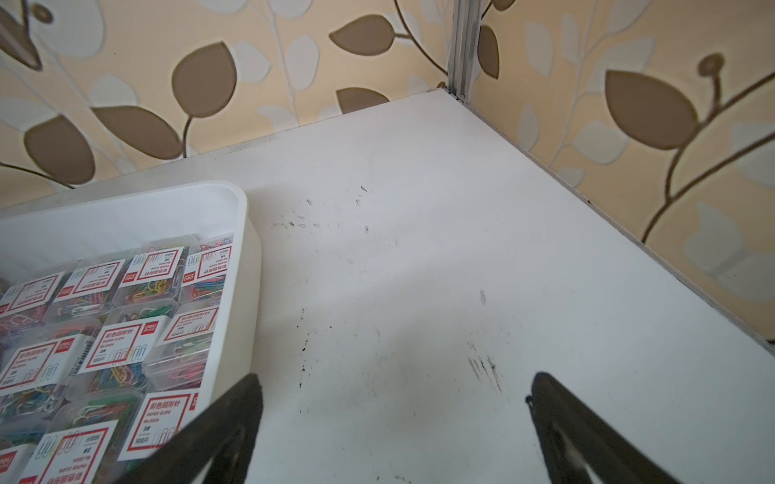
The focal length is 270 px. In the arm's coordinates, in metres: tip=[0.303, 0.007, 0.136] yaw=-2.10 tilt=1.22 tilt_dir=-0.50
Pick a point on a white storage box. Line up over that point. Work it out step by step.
White storage box: pixel (90, 229)
Spot straight below the gripper: (411, 449)
Offset right in the image ≈ -0.303 m
Offset up in the image ≈ 0.154 m
Image right, in the arm's axes = (cos(yaw), sin(yaw)) = (cos(-2.10), sin(-2.10)) = (-0.505, -0.863)
Image up, in the arm's axes = (-sin(yaw), cos(yaw)) = (0.863, -0.505)
Move = offset right * image right + offset up * image up = -0.303 * (-0.505, -0.863) + 0.154 * (0.863, -0.505) = (0.286, 0.184) m
Target = tip + move = (0.303, 0.007) + (0.286, 0.184) = (0.589, 0.191) m
Length of the move = sqrt(0.286^2 + 0.184^2) = 0.340 m
Lined up before the move (within 0.02 m)? 0.340 >= 0.02, so no
